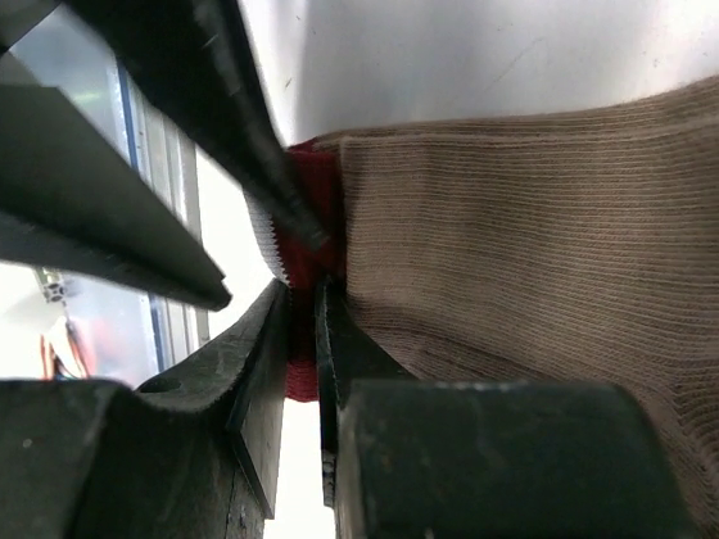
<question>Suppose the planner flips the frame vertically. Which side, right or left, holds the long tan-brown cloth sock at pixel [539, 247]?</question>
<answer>right</answer>
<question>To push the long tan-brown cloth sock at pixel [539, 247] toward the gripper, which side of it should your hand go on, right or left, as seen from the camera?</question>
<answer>right</answer>
